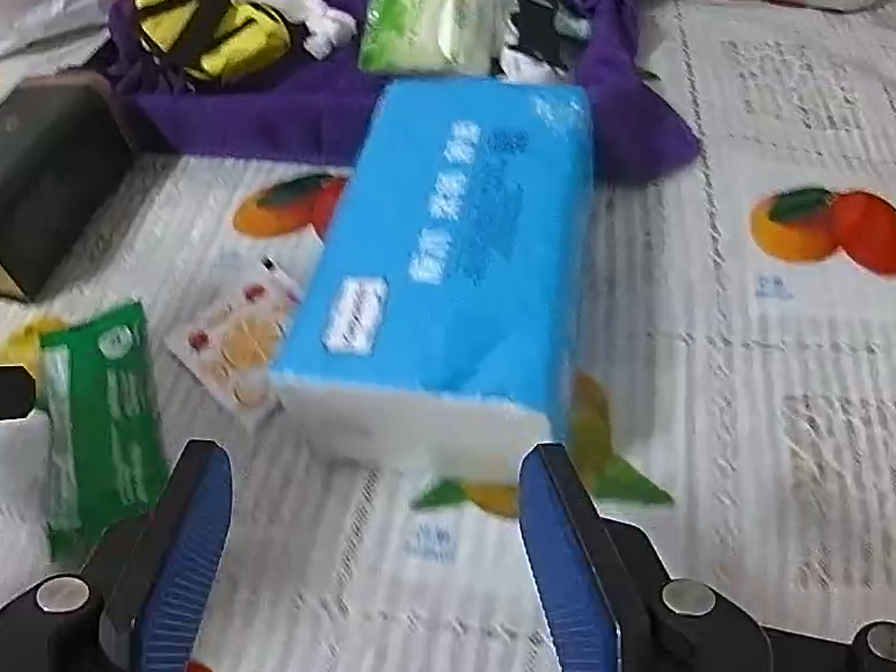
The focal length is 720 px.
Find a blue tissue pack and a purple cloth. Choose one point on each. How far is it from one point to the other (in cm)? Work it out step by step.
Blue tissue pack: at (448, 253), depth: about 23.1 cm
Purple cloth: at (284, 117), depth: about 35.6 cm
Offset in the image plane: about 10.1 cm
Depth offset = 35.6 - 23.1 = 12.5 cm
Distance = sqrt(offset in the image plane^2 + depth offset^2) = sqrt(10.1^2 + 12.5^2) = 16.1 cm
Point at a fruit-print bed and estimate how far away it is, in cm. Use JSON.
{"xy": [881, 300], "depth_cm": 24.5}
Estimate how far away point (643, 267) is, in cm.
28.4
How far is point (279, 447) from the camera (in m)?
0.263
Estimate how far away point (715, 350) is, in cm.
25.1
